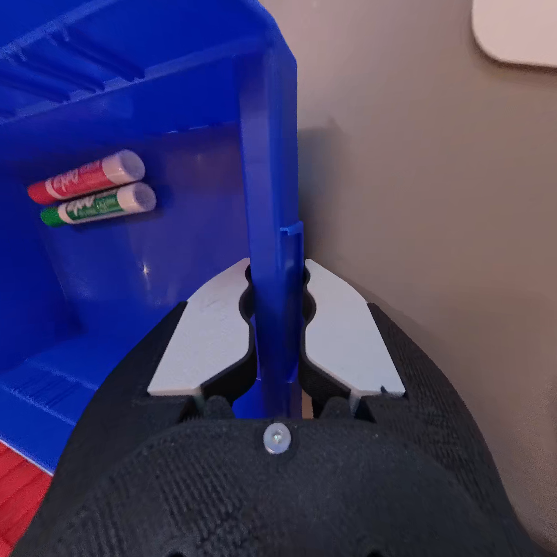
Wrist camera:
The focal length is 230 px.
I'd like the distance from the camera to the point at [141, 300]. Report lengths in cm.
The point at [141, 300] sits about 21.0 centimeters away.

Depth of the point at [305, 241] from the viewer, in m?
It's about 0.142 meters away.

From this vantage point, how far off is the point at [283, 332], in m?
The depth is 0.109 meters.

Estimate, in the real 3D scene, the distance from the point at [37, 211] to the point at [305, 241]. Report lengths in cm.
Looks like 27.2 centimeters.

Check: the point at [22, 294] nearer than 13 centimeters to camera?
No

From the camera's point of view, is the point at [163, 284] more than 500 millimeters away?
No

